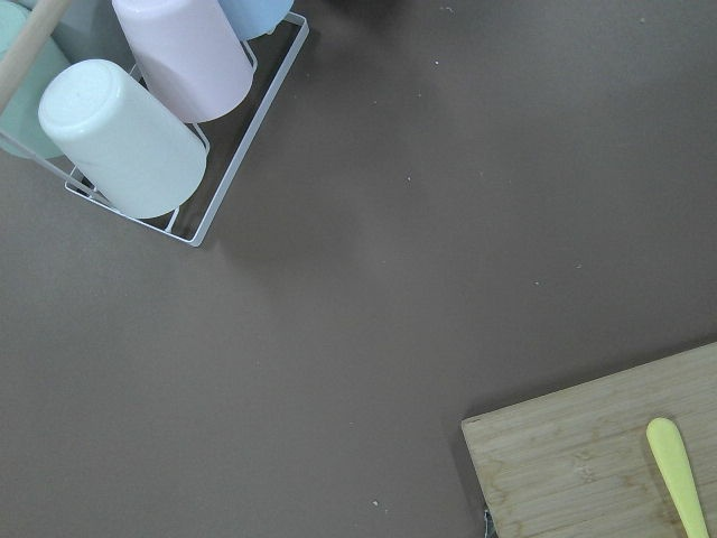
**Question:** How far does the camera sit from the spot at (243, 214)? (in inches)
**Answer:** 17.7 in

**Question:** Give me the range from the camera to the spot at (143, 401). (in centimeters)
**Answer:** 42.2 cm

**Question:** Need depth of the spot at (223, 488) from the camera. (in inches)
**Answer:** 15.8 in

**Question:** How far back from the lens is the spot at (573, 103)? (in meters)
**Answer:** 0.443 m

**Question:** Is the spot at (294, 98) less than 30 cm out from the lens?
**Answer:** No

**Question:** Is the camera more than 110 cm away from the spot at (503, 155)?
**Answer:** No

